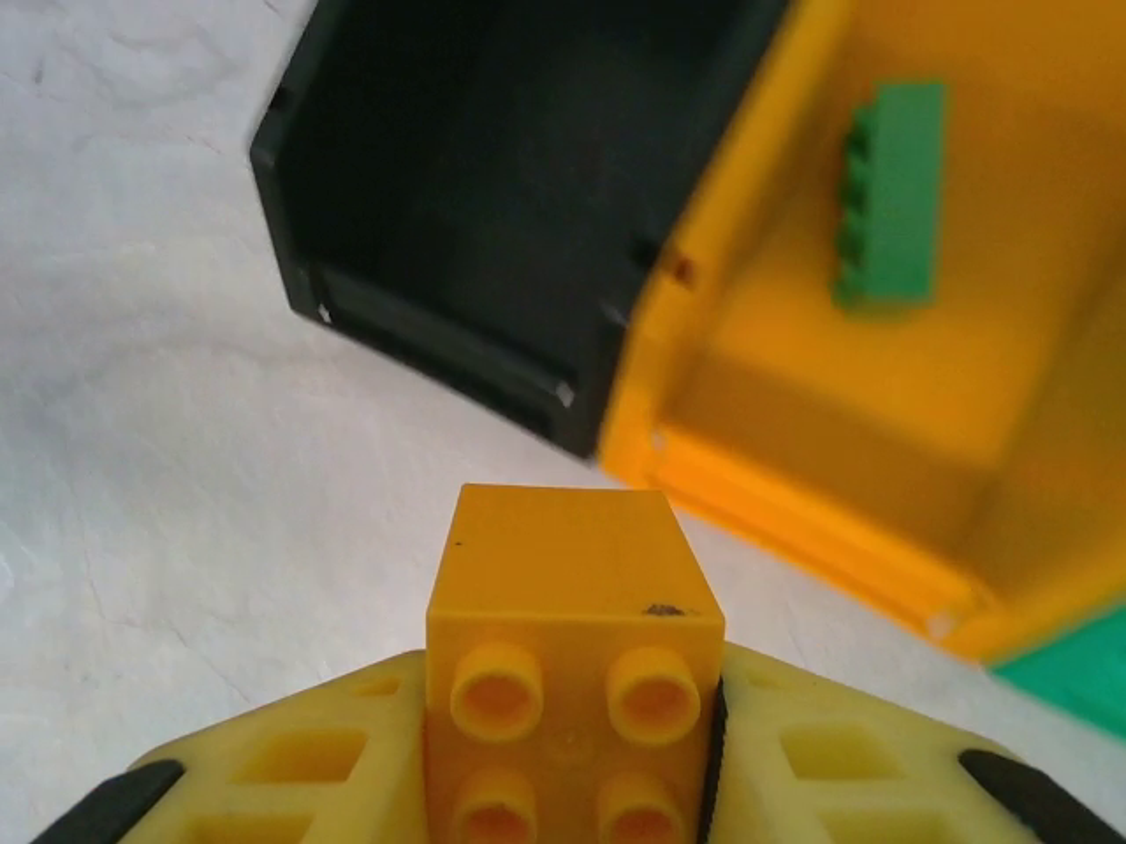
Operator: Verify: width of the green brick at (892, 148) > 14 millimeters?
Robot: yes
Operator: Sanity check: how long is the green brick at (892, 148) really? Measure in mm. Leave out the unit.
Robot: 63
